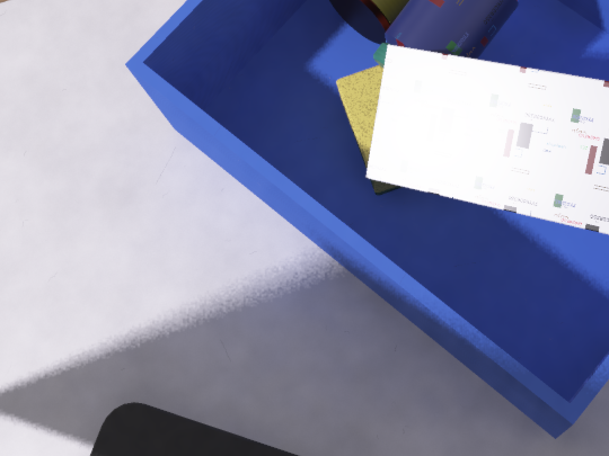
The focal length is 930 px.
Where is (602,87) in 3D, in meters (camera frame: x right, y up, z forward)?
(0.177, 0.084, 0.543)

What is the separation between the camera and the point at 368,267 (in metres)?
0.64

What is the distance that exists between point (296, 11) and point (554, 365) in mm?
371

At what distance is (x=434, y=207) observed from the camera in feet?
2.43

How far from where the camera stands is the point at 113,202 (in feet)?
2.60

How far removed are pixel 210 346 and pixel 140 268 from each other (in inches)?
3.50

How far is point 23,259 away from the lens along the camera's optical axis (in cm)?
78.9

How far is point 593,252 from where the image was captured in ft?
2.32

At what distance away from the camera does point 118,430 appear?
0.72 meters

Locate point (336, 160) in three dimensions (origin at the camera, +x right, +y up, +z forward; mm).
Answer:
(26, 55, 766)

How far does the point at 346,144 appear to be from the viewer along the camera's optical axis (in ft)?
2.52

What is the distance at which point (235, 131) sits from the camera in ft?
2.59

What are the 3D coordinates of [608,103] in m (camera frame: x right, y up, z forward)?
(0.180, 0.075, 0.542)

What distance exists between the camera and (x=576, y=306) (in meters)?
0.70
